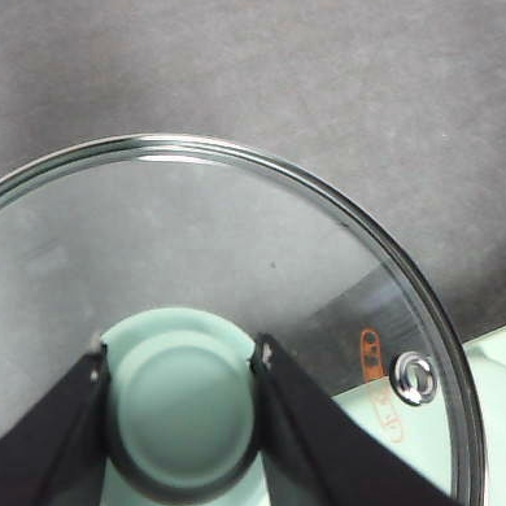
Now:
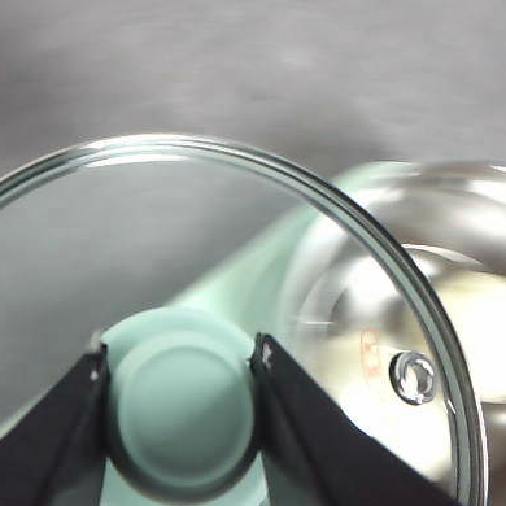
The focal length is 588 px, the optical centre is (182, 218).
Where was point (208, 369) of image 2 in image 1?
moved
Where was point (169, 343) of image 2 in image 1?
moved
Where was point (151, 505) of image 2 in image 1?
moved
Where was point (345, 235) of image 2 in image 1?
moved
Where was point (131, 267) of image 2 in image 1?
hidden
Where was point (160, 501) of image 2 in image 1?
moved
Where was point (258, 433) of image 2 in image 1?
on the gripper
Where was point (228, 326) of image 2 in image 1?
moved
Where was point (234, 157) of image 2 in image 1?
moved
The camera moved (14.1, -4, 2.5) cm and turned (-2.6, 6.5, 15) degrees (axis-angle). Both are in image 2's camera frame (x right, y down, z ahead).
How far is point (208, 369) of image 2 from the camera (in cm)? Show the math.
In image 1: it moved, so can't triangulate
Depth by eye ≈ 10.8 cm
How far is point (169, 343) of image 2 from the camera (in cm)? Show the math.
In image 1: it moved, so can't triangulate
Depth by eye ≈ 11.0 cm
